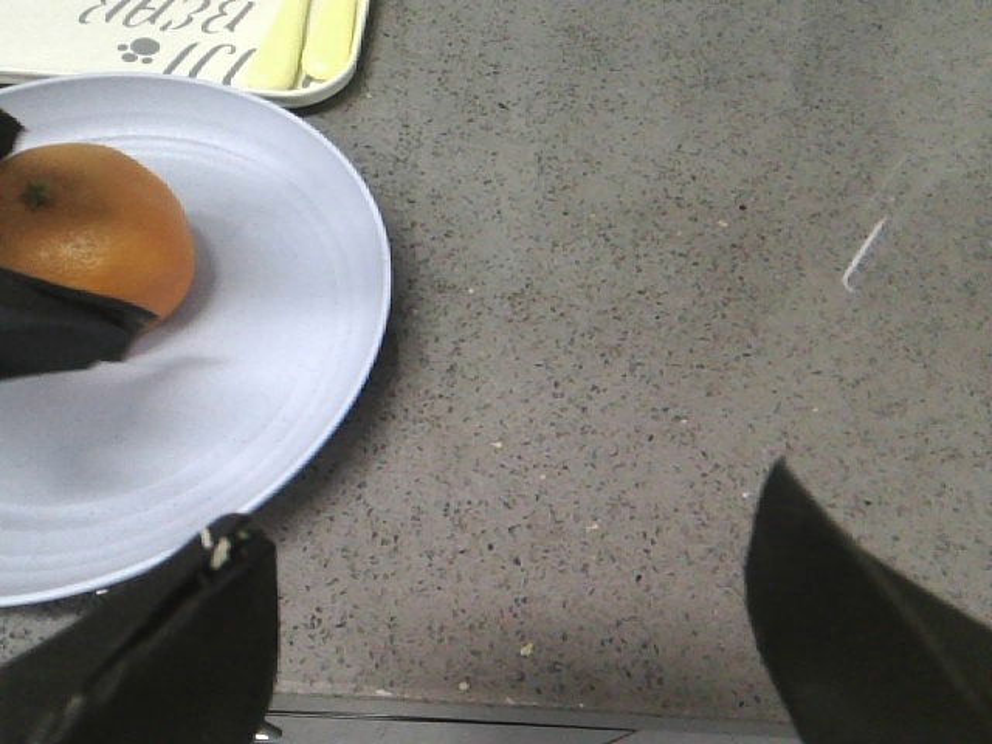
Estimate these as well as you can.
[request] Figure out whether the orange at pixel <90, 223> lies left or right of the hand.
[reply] Left.
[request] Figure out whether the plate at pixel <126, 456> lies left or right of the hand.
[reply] Left.
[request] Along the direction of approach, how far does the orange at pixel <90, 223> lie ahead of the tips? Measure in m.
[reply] 0.153 m.
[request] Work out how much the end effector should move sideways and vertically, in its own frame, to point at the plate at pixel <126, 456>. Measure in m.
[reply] Left 0.133 m; down 0.059 m.
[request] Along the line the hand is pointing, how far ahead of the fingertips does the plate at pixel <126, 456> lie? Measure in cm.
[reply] 14.4 cm.
